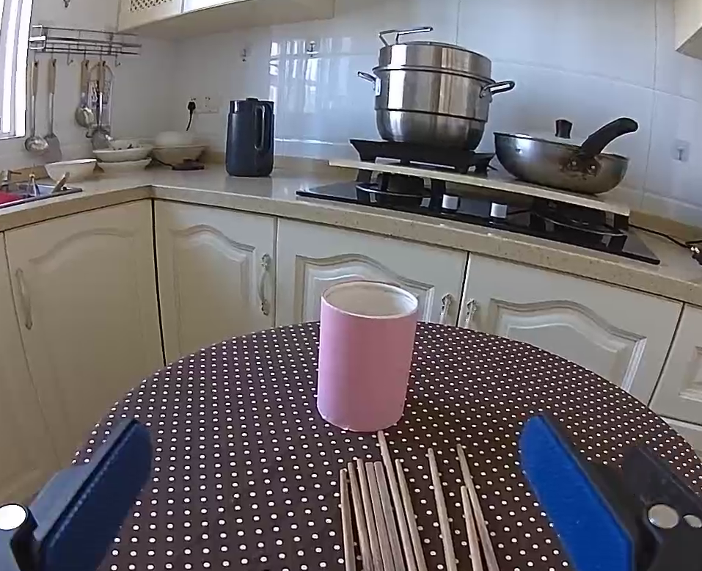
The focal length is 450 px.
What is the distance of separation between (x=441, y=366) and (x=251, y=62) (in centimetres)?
138.5

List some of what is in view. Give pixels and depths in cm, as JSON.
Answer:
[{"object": "dotted desk", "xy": [213, 462], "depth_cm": 32.5}, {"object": "pink holder", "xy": [367, 362], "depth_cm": 35.7}]

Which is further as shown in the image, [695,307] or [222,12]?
[222,12]

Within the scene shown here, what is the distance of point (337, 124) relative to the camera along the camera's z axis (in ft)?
4.597

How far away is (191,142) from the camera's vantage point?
1.515 m

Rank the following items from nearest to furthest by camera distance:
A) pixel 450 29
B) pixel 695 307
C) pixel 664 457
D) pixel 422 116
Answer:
1. pixel 664 457
2. pixel 695 307
3. pixel 422 116
4. pixel 450 29

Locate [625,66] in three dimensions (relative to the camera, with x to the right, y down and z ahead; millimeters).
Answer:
(766, -607, 978)

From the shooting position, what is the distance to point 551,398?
1.450ft

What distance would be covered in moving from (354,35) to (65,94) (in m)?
0.989

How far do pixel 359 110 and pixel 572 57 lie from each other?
0.680 metres

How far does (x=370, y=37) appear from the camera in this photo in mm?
1263

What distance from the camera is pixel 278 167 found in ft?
4.774

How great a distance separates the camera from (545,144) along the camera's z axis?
2.605ft

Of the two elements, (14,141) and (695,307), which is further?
(14,141)

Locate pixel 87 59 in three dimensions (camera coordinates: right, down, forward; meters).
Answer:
(-0.907, -0.795, 1.234)

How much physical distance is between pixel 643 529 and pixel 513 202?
894mm

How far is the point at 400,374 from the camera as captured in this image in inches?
14.80

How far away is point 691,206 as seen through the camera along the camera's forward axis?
100.5cm
